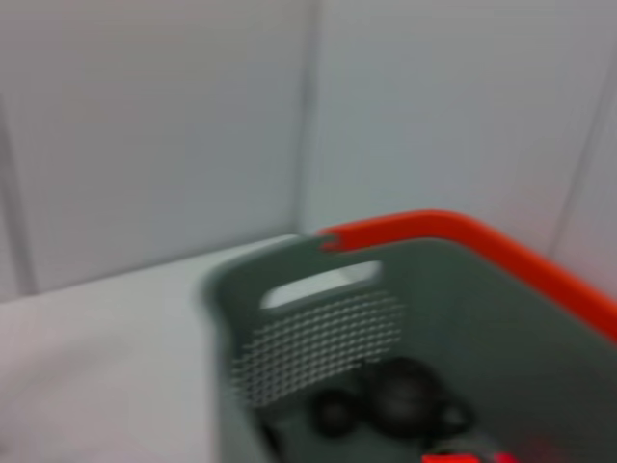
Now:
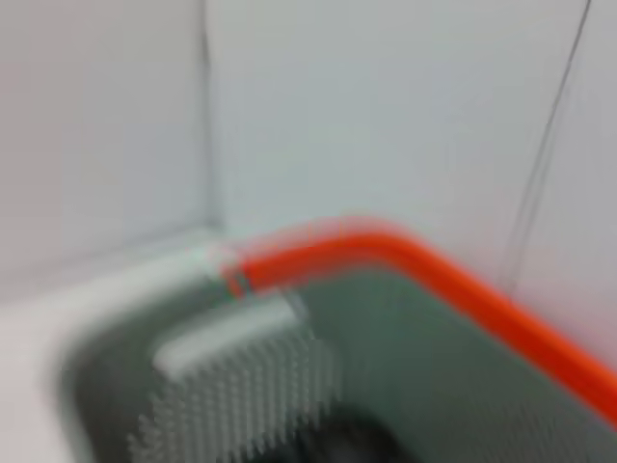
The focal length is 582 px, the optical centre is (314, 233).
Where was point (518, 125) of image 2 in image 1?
[560, 101]
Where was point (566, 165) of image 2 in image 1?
[599, 132]
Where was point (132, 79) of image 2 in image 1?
[227, 68]
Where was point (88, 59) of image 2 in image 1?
[193, 50]
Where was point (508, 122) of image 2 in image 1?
[552, 98]
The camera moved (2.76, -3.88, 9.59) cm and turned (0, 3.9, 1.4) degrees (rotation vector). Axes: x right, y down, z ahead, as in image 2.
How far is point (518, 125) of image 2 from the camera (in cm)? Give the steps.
In image 1: (560, 101)
Lens distortion: small
Corrected for the turn = (560, 101) rotated by (0, -3.9, -1.4) degrees = (511, 99)
Shift in y = 99 - 125 = -26 px
Pixels from centre = 99 - 233 = -134 px
Depth = (focal length × move down - pixels from centre × move ahead) / shift = (582 × (-3.88) - (-134) × 9.59) / (-26) = (-2258.16 - (-1285.06)) / (-26) = -973.1 / (-26) = 37.4 cm
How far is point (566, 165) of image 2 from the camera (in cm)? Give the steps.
In image 1: (599, 132)
Lens distortion: small
Corrected for the turn = (599, 132) rotated by (0, -3.9, -1.4) degrees = (549, 129)
Shift in y = 129 - 165 = -36 px
Pixels from centre = 129 - 233 = -104 px
Depth = (focal length × move down - pixels from centre × move ahead) / shift = (582 × (-3.88) - (-104) × 9.59) / (-36) = (-2258.16 - (-997.36)) / (-36) = -1260.8 / (-36) = 35.0 cm
